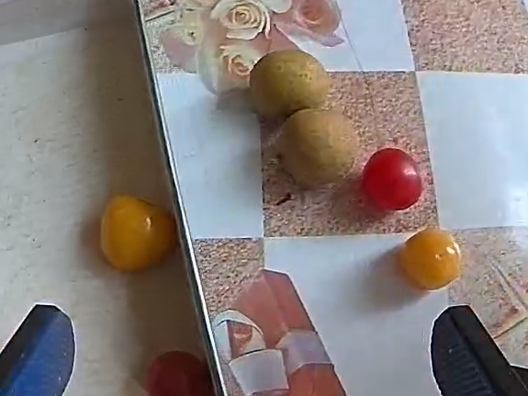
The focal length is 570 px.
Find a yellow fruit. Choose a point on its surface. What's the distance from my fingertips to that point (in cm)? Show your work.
Where the fingertips would meet: pixel (250, 309), depth ~ 13.1 cm
Yellow fruit: pixel (136, 232), depth ~ 17.1 cm
Forward = object depth - fingertip depth = 17.1 - 13.1 = 4.0 cm
Right of the fingertips ~ -3.5 cm
Down from the fingertips ~ -1.3 cm
Total distance = sqrt(forward**2 + right**2 + down**2) = sqrt(4.0**2 + (-3.5)**2 + (-1.3)**2) = 5.5 cm
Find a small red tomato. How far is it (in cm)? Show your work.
Location: (391, 178)
Opposite edges: (392, 148), (392, 209)
Apparent span = 209 - 148 = 61 px
Actual span ~ 2.1 cm
Depth = focal length * actual span / apparent span = 570 * 2.1 / 61 = 19.6 cm
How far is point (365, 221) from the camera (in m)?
0.20
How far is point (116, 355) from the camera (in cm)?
17.3
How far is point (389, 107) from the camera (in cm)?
21.4
